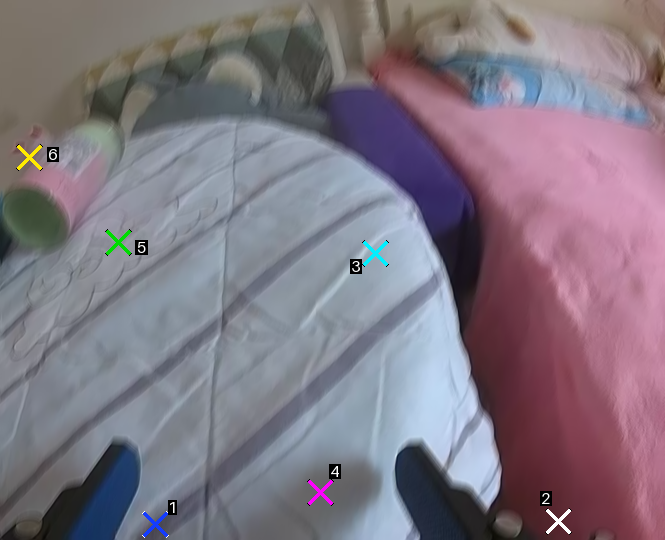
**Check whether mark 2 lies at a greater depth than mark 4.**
Yes.

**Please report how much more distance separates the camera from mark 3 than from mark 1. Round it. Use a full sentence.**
Relative to mark 1, mark 3 is further back by 4 inches.

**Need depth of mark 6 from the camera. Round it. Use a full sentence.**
By my estimate, mark 6 is 29 inches from the camera.

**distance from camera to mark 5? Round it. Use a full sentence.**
The photo places mark 5 at a depth of 9 inches.

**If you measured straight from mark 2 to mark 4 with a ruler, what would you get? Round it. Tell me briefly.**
Straight-line distance, mark 2 to mark 4: 14 inches.

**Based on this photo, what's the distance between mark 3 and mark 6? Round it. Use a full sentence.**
In the real scene, mark 3 and mark 6 are separated by 38 inches, point to point.

